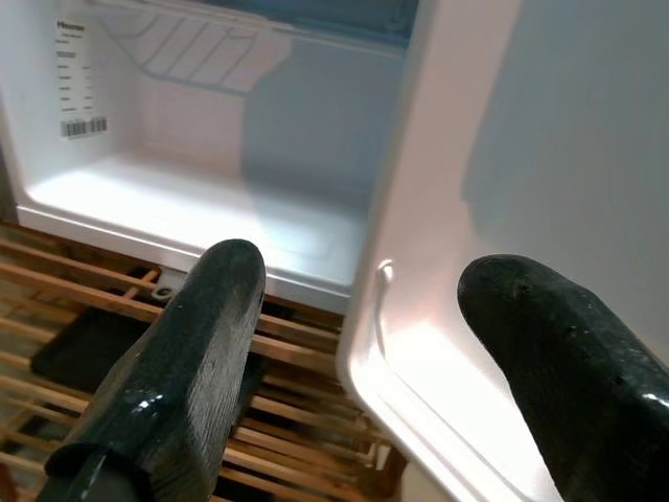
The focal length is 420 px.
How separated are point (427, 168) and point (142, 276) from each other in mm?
328

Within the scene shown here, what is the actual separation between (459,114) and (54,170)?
0.428 m

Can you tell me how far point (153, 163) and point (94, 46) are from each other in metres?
0.139

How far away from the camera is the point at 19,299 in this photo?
1.828 feet

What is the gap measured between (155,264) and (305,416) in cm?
24.1

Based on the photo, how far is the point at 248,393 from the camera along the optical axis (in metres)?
0.464

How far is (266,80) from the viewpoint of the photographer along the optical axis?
0.489 meters

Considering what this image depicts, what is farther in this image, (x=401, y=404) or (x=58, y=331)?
(x=58, y=331)

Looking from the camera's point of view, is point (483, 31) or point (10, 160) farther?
point (10, 160)

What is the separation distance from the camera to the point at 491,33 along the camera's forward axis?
174 millimetres

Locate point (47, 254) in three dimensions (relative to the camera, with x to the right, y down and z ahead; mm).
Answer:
(-276, 9, 401)

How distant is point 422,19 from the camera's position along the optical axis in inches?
6.20

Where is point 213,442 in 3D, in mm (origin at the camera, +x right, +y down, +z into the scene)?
(-19, 32, 67)

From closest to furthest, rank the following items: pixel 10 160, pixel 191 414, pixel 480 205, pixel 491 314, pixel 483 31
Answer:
pixel 191 414 < pixel 491 314 < pixel 483 31 < pixel 480 205 < pixel 10 160

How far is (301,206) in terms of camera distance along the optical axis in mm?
486

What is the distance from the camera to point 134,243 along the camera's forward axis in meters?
0.401

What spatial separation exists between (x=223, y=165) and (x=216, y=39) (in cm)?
14.8

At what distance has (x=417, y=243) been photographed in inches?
8.50

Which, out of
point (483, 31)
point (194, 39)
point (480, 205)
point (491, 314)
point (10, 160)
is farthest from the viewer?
point (194, 39)

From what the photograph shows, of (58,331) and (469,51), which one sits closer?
(469,51)

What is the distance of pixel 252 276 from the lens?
0.298 feet

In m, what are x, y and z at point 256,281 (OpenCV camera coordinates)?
(-0.017, 0.008, 0.094)

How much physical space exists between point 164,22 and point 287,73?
6.23 inches
